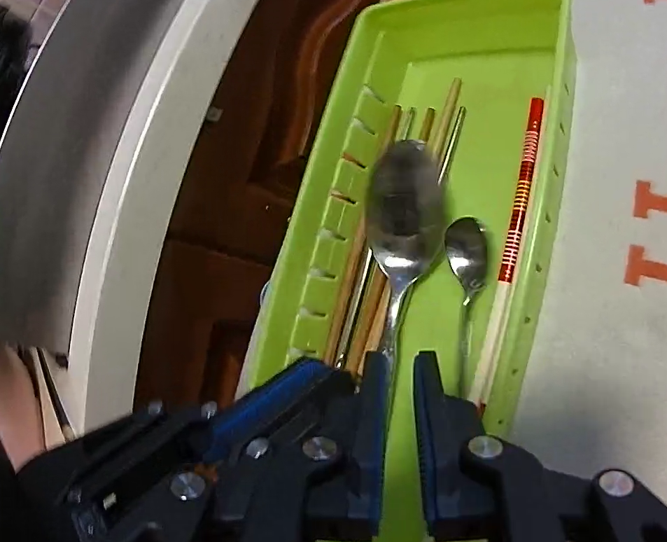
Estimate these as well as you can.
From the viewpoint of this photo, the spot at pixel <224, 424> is 137 millimeters away.
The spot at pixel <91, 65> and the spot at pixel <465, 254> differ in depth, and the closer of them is the spot at pixel <465, 254>.
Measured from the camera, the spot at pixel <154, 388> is 300 millimeters away.
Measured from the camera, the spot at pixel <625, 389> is 133 millimeters away.
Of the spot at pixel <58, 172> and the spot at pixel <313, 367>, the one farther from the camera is the spot at pixel <58, 172>.
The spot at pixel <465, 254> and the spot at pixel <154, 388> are 251 millimeters apart.
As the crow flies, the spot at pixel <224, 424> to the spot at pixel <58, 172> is 230 millimeters.
